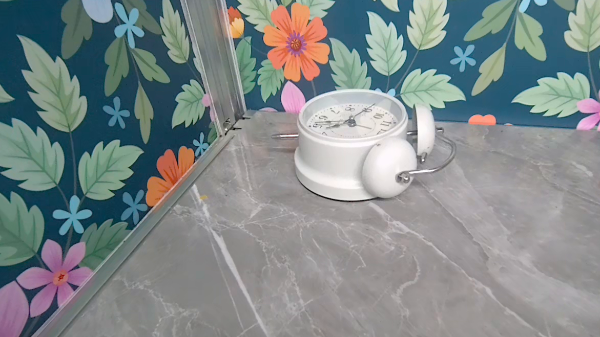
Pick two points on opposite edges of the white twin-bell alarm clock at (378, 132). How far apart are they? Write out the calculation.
Physical size ≈ 13.3 cm
Opposite edges: (298, 179), (425, 106)
Size in pixels = √((425 - 298)² + (179 - 106)²) = 146 px
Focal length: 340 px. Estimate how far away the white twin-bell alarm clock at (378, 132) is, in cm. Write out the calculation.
Distance from the camera = focal length × physical size / size in pixels = 340 × 13.3 / 146 = 31.0 cm
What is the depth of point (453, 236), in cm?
26.9
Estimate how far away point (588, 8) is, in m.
0.351
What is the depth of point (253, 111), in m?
0.503
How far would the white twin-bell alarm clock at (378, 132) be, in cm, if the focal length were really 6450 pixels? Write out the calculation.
Distance from the camera = focal length × physical size / size in pixels = 6450 × 13.3 / 146 = 587.6 cm
